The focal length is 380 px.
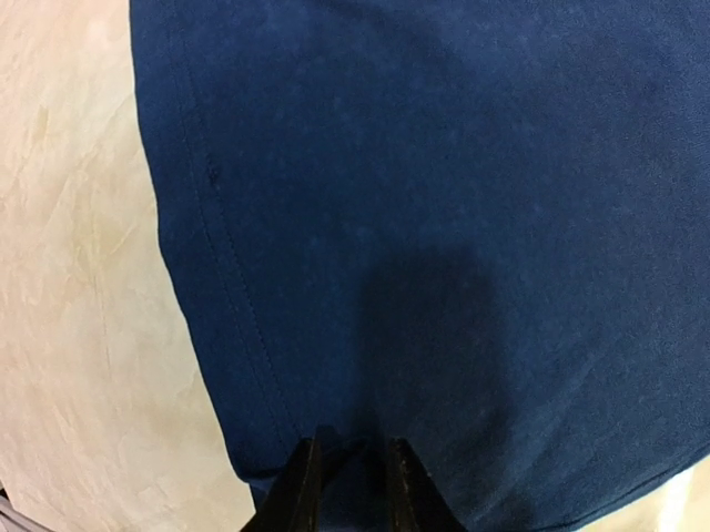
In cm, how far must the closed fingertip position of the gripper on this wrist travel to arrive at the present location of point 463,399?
3.4

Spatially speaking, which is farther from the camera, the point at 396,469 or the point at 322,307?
the point at 322,307

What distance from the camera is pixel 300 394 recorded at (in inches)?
4.18

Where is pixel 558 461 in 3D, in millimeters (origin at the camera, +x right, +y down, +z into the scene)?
(62, 60, 91)

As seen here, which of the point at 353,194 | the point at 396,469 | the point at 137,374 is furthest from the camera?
the point at 137,374

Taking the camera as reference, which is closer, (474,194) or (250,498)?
(474,194)

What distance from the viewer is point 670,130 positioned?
0.255 feet

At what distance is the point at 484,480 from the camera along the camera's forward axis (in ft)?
0.31

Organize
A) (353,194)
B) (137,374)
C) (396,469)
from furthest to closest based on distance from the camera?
1. (137,374)
2. (353,194)
3. (396,469)

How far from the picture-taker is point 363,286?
0.330ft

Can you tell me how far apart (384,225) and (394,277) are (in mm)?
14

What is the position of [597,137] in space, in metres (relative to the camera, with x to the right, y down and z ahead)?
(0.066, -0.033, 0.084)

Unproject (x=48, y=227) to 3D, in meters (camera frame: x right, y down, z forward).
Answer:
(-0.136, -0.015, 0.130)

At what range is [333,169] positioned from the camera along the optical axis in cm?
10.1

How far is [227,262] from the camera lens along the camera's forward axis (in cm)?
10.9

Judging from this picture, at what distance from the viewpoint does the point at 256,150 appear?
0.10 meters

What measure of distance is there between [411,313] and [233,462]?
3.21 inches

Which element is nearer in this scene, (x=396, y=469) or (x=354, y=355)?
(x=396, y=469)

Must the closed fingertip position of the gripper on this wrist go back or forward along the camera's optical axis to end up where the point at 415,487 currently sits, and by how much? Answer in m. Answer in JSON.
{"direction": "back", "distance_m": 0.025}

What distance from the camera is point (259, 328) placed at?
10.8 cm

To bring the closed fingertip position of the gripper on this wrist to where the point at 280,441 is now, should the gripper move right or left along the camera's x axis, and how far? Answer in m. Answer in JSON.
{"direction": "left", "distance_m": 0.023}

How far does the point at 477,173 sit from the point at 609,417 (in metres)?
0.08

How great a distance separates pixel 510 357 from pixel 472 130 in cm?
6.1

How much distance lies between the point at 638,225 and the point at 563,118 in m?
0.04

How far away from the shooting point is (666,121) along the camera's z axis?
0.08m

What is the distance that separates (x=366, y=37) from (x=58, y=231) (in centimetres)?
14.4

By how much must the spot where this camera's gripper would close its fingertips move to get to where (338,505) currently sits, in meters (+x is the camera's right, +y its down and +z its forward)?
(-0.005, 0.027, 0.012)
